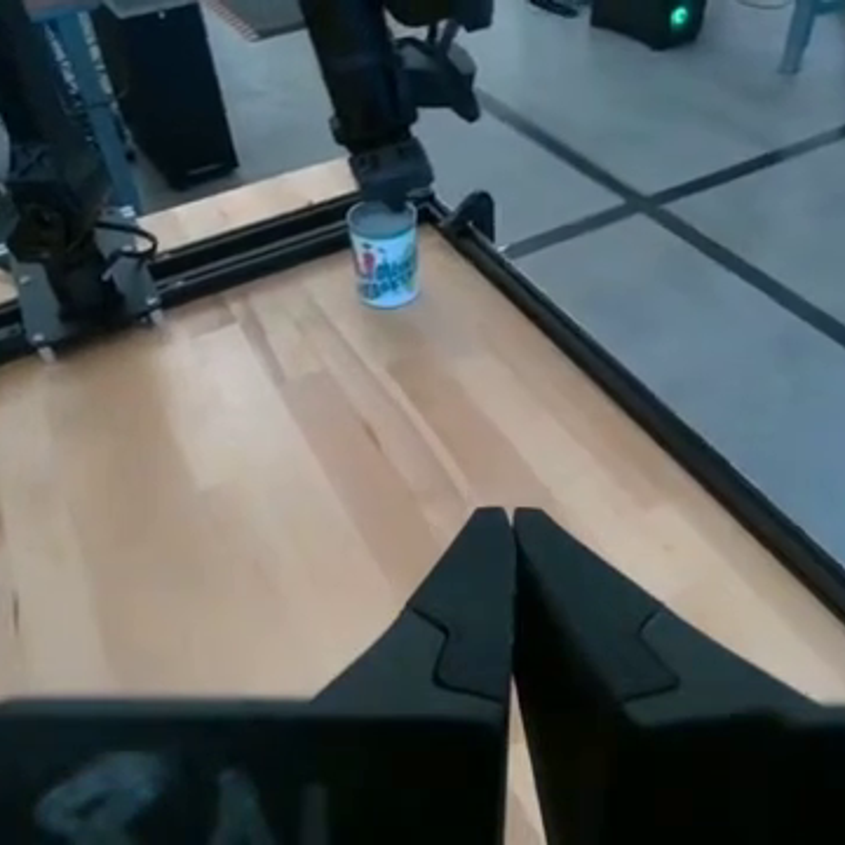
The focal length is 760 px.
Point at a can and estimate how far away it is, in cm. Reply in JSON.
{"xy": [386, 226], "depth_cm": 69.8}
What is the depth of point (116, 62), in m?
2.368
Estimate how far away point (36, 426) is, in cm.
65.6
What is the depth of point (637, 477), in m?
0.582
